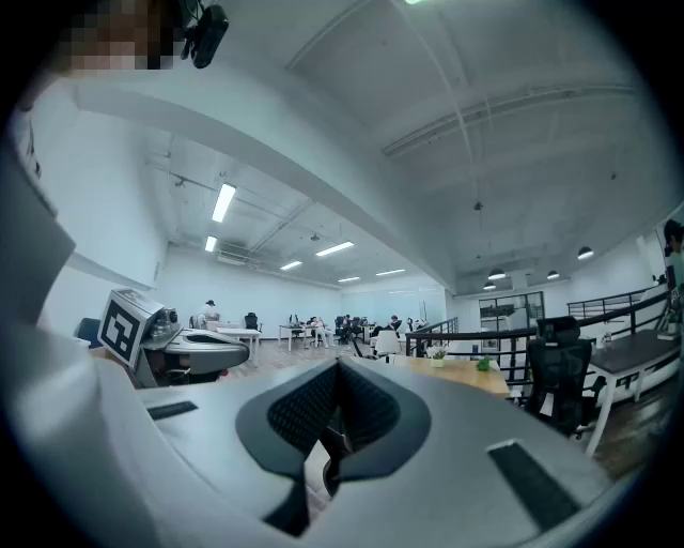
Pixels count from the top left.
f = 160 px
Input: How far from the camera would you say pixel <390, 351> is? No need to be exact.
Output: Its depth is about 125cm.
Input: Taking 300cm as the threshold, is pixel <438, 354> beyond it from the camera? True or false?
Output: false
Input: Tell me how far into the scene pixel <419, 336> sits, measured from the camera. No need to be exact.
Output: Somewhere near 181cm.
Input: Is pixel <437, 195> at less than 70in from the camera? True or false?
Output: false
